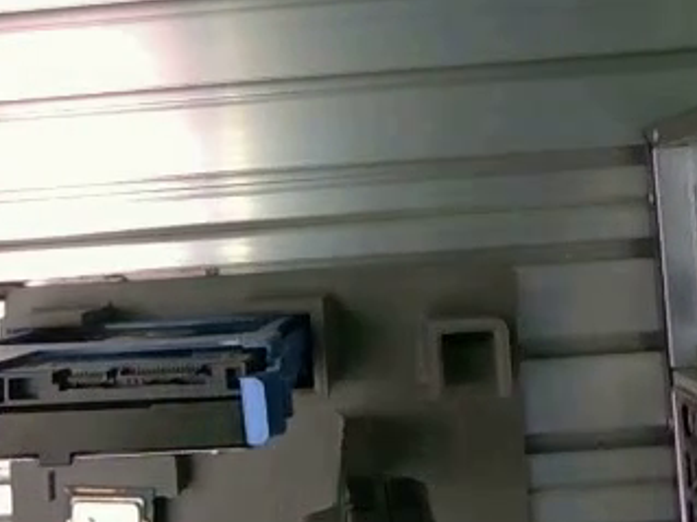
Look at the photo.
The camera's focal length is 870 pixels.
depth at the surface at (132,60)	372 mm.
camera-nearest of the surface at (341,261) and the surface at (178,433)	The surface at (178,433).
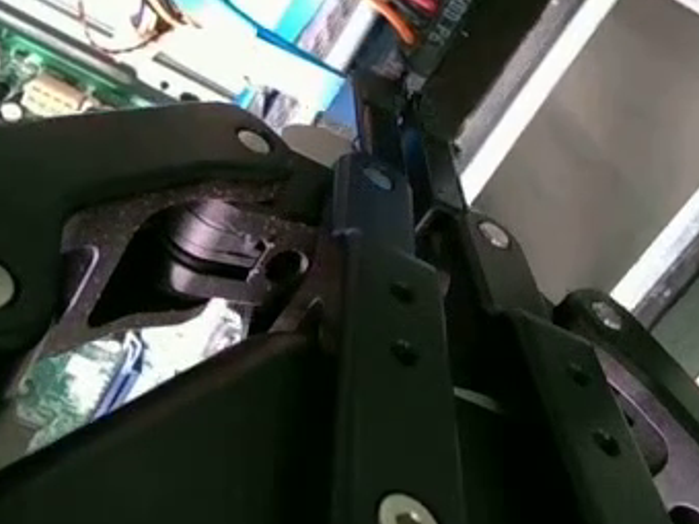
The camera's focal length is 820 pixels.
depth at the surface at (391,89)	153 mm.
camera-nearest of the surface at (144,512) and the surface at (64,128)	The surface at (144,512).
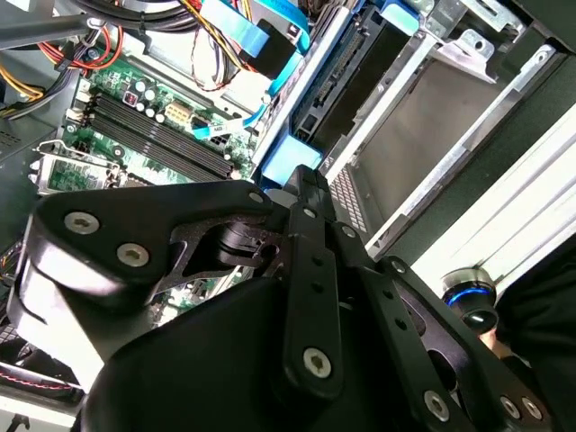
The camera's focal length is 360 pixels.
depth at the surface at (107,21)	229 mm.
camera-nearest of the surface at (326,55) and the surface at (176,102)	The surface at (326,55).
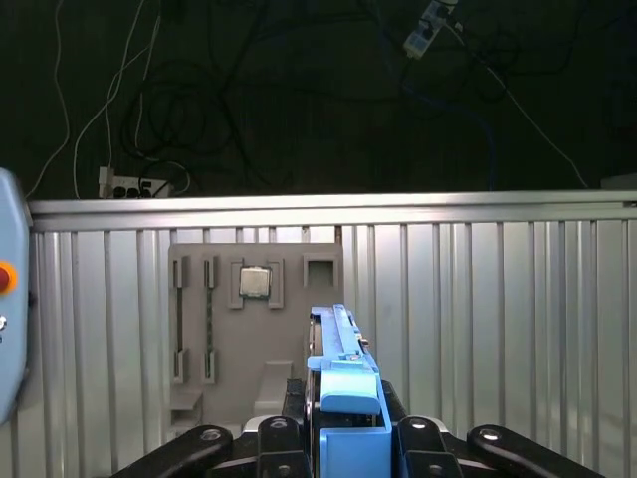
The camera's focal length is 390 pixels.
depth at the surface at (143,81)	1290 mm.
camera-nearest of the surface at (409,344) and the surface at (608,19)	The surface at (409,344).
